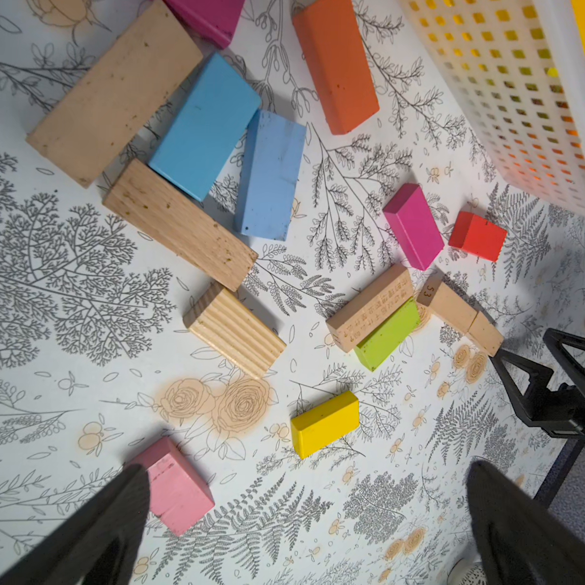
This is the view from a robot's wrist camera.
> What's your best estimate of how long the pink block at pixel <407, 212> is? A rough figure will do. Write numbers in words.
Sixty-two millimetres.
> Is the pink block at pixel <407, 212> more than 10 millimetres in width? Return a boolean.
True
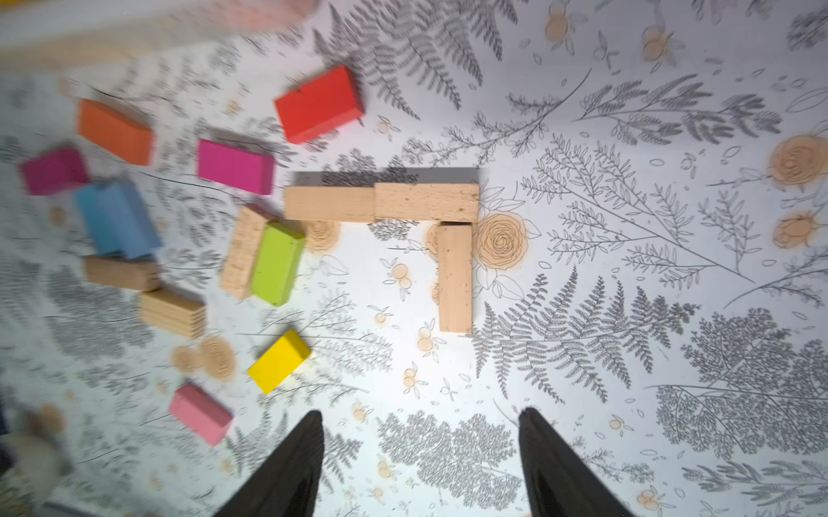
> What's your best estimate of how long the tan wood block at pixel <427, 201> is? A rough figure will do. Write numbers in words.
Seventy-four millimetres.
